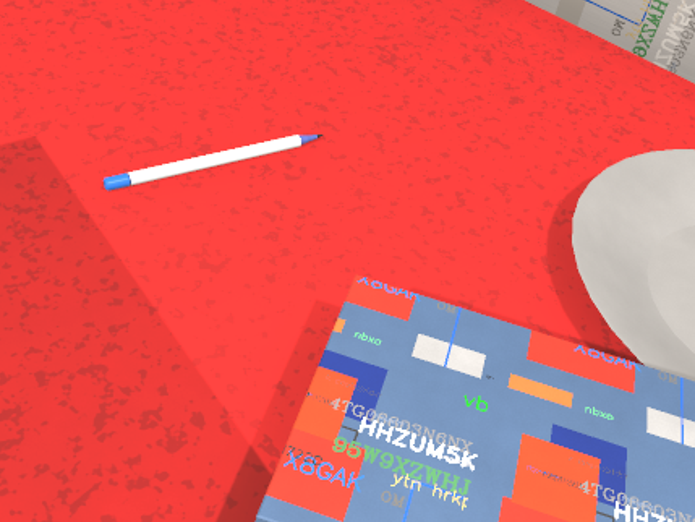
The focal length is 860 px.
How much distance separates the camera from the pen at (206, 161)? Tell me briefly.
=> Roughly 0.533 m.
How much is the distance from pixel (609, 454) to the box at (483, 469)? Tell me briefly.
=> Around 0.058 m.
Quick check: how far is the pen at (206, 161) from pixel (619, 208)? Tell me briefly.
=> Somewhere around 0.263 m.
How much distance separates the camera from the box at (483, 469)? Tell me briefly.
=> Looks like 0.358 m.
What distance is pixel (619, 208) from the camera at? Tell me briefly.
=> 0.546 m.
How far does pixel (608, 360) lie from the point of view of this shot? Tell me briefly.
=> Looks like 0.410 m.
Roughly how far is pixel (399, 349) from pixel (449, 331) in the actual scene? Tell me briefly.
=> 0.028 m or so.
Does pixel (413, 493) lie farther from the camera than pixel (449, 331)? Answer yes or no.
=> no
